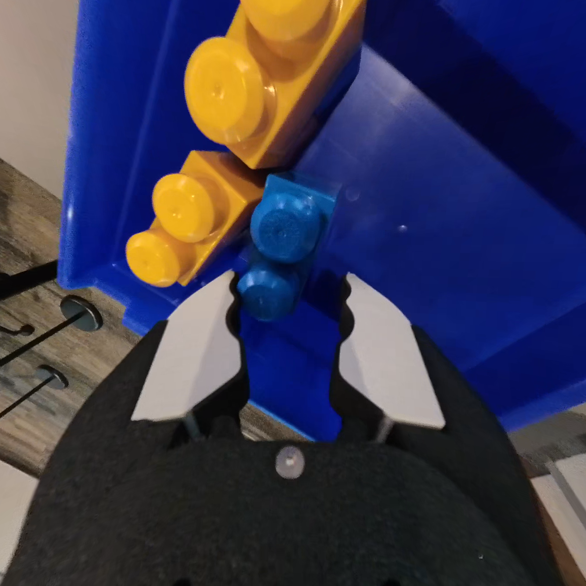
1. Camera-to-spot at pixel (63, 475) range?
0.050 m
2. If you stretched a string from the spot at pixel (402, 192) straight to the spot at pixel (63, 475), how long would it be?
0.195 m
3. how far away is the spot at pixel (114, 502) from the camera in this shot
0.043 m
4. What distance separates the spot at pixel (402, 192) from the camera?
0.164 m
